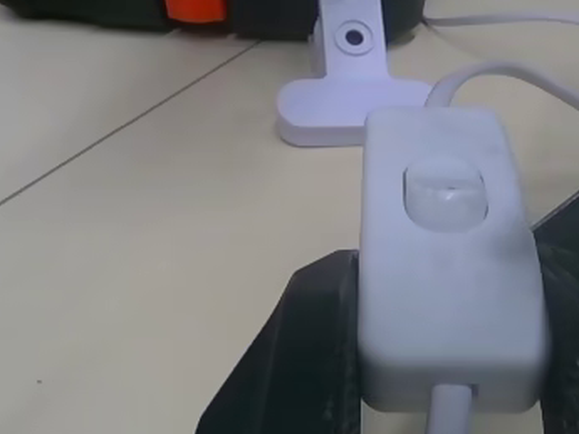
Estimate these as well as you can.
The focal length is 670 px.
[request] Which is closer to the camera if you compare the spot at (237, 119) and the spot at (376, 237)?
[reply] spot at (376, 237)
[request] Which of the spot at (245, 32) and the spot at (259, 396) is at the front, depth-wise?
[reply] spot at (259, 396)
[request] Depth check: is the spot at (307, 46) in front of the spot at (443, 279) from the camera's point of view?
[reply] No.
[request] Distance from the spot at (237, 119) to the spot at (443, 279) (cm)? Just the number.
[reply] 23.2
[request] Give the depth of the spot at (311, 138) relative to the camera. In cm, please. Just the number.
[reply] 28.1
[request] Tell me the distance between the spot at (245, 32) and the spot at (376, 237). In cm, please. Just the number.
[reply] 29.5
